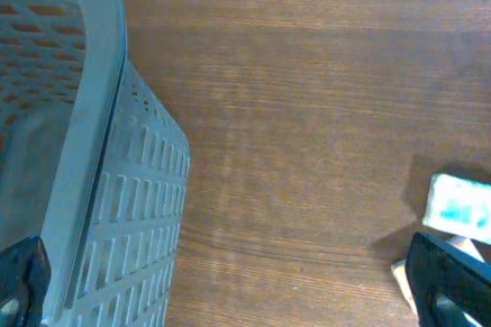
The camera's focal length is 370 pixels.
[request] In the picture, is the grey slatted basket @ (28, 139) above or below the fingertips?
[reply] above
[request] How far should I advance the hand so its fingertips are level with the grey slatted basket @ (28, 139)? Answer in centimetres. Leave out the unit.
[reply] 32.7
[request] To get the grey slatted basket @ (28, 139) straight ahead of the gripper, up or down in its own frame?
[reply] down
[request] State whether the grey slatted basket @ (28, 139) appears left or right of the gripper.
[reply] left
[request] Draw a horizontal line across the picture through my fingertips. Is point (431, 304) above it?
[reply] no
